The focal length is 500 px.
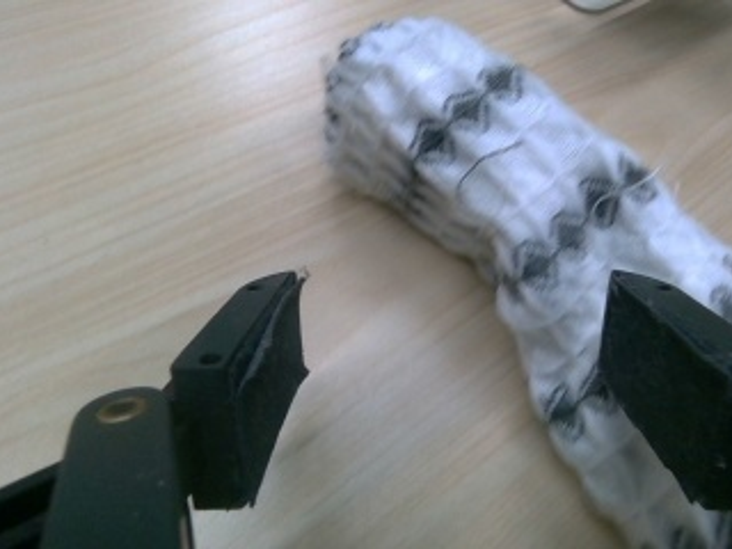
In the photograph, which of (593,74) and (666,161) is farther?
(593,74)

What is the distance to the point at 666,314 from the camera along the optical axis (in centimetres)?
7.5

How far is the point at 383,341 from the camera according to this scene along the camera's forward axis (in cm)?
13.4

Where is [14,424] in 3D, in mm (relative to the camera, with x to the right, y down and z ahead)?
(-82, 35, 123)

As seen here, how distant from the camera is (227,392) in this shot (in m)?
0.068

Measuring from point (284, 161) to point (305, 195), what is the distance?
1.6 cm

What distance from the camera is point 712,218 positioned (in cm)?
15.7

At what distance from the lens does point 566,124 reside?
0.398 feet

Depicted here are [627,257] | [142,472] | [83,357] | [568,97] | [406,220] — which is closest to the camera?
[142,472]

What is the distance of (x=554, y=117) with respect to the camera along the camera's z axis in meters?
0.122

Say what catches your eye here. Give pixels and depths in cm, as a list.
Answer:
- white sock (513, 195): 11.7 cm

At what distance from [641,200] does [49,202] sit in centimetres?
16.4

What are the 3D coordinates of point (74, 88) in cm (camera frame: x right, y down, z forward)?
(-10.0, -6.4, 17.7)

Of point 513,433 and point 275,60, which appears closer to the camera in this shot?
point 513,433

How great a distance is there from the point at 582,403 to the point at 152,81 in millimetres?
173

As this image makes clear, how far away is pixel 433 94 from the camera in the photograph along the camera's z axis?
0.125 m

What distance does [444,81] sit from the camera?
0.127 metres

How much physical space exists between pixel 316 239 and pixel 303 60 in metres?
0.081
